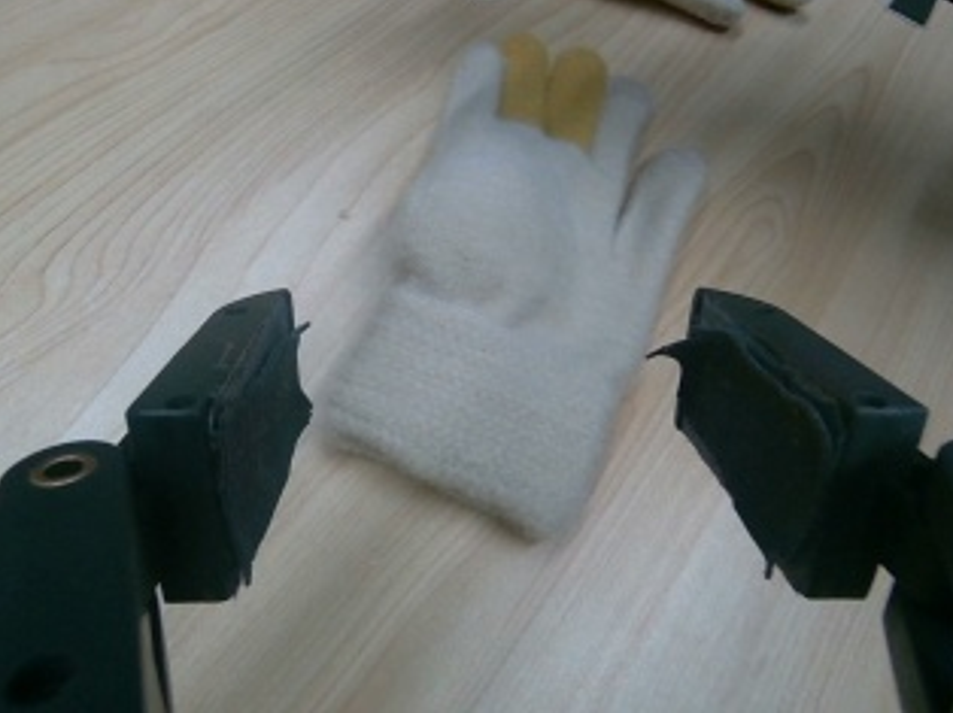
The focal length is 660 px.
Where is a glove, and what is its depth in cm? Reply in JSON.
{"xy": [487, 368], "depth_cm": 18.9}
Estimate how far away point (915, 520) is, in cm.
7.1
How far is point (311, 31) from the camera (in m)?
0.264
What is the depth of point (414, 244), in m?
0.197
